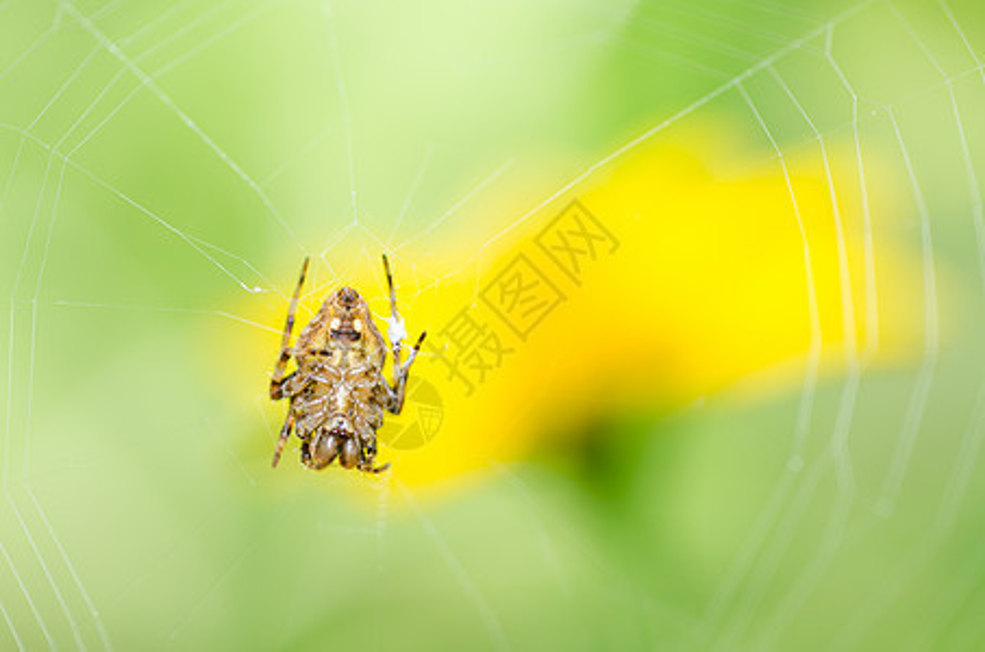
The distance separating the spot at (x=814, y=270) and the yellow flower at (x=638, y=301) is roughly 0.5 inches.
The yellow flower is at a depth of 3.6 inches.
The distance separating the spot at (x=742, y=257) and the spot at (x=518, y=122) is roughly 0.8 inches.
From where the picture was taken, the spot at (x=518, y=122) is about 3.8 inches away.
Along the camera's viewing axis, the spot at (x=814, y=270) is 3.6 inches out.
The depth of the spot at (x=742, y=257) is 3.6 inches.
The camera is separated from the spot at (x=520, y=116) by 3.8 inches.
